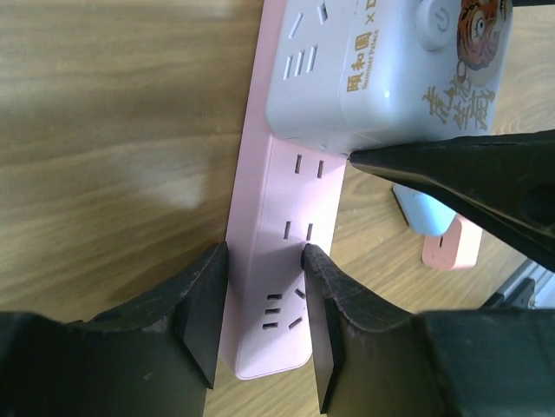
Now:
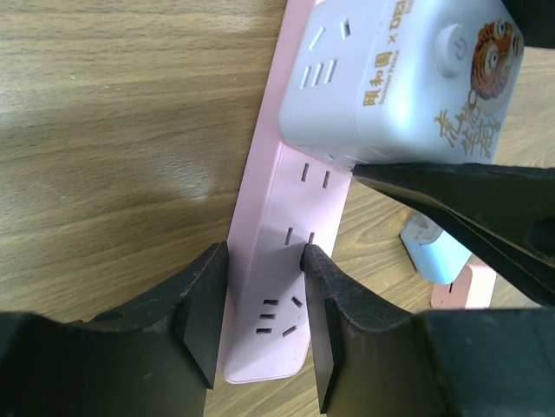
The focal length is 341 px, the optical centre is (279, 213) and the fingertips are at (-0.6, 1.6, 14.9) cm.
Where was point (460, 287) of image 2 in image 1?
[449, 242]
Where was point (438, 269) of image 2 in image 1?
[429, 219]
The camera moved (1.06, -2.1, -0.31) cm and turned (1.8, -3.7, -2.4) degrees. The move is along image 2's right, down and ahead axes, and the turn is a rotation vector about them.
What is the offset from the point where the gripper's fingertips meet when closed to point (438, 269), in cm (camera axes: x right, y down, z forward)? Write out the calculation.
In image 1: (429, 219)
Lens distortion: small
With the camera's turn undone = (429, 219) rotated by (-1.8, 3.7, 2.4) degrees = (456, 237)
Parallax in y = 237 - 269 = -32 px
Pixels from centre = 237 - 213 = 24 px
Depth = (focal length * move down - pixels from centre * move ahead) / parallax = (341 * (-2.1) - 24 * (-0.31)) / (-32) = (-716.1 - (-7.44)) / (-32) = -708.66 / (-32) = 22.1 cm
Right of the camera = (x - centre x) * depth / focal length = (438 - 279) * 22.1 / 341 = 10.3 cm
Down from the camera = (y - centre y) * depth / focal length = (269 - 213) * 22.1 / 341 = 3.6 cm
Offset = (right, down, depth) - fingertips = (10.3, 3.6, 22.1) - (-0.6, 1.6, 14.9) = (10.9, 2.0, 7.2) cm
Between the fingers? no
